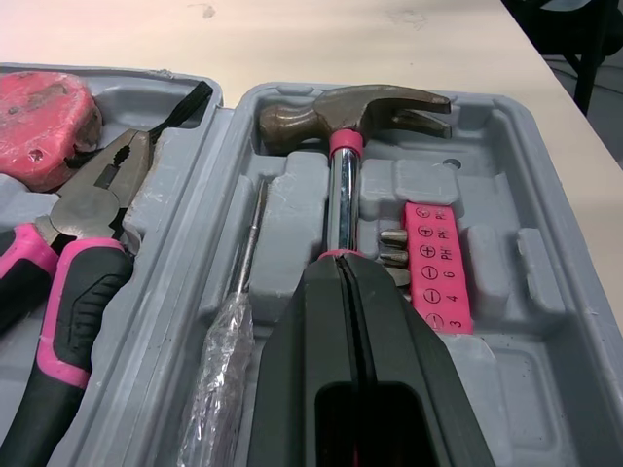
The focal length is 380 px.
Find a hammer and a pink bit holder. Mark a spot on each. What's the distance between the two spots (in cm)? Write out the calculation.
Hammer: at (343, 185), depth ≈ 13.2 cm
Pink bit holder: at (433, 262), depth ≈ 11.3 cm
Gap across the image ≈ 3.6 cm
Depth gap = 13.2 - 11.3 = 1.9 cm
Total distance = √(gap across the image² + depth gap²) = √(3.6² + 1.9²) = 4.1 cm
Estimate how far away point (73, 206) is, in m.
0.128
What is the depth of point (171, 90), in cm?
16.6
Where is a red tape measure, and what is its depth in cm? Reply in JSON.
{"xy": [38, 122], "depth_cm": 15.0}
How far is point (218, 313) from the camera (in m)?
0.106
